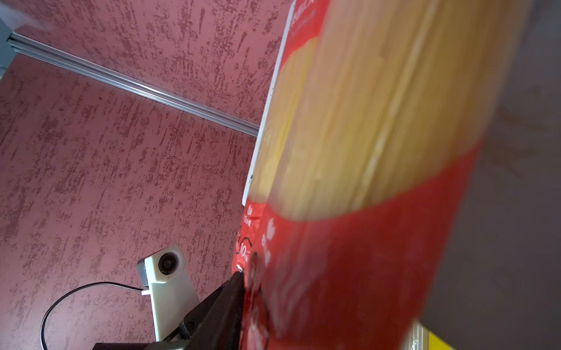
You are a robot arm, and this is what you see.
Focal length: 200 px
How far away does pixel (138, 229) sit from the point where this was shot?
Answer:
~24.0 inches
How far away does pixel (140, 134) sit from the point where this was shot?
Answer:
~25.7 inches
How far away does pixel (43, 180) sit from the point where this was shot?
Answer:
~21.1 inches
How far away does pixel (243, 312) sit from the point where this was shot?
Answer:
~3.4 inches
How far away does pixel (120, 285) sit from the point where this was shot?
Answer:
~22.3 inches
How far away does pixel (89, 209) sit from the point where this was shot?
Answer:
~22.3 inches
